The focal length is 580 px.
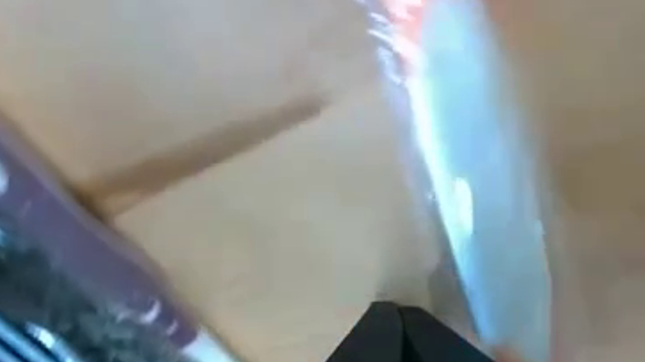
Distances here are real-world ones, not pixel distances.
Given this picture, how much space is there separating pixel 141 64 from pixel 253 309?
51 millimetres

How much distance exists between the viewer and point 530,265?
8.3cm

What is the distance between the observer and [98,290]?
0.392ft

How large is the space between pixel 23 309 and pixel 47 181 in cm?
4.7

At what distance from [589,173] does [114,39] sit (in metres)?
0.065

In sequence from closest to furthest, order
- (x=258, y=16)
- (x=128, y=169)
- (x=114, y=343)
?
(x=258, y=16) < (x=128, y=169) < (x=114, y=343)

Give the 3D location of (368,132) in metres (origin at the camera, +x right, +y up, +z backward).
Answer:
(0.006, 0.006, -0.079)

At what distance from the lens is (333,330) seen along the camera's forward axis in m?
0.107

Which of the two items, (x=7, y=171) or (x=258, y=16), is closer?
(x=258, y=16)

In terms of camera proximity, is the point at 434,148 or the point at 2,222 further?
the point at 2,222

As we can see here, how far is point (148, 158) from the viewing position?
9.4cm

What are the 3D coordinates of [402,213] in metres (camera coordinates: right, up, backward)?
(0.012, -0.005, -0.085)

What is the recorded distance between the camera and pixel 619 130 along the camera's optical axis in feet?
0.219

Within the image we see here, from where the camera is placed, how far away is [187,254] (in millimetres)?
106

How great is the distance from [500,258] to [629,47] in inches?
1.37

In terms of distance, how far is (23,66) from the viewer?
9.0 centimetres

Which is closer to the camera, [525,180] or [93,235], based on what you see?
[525,180]

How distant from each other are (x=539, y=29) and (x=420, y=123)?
19 mm

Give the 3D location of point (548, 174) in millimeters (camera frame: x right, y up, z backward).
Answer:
(29, 1, -73)

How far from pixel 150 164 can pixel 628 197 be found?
0.070 m

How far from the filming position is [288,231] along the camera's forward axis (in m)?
0.095

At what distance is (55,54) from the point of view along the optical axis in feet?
0.284

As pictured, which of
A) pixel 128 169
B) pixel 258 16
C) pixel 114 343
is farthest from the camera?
pixel 114 343
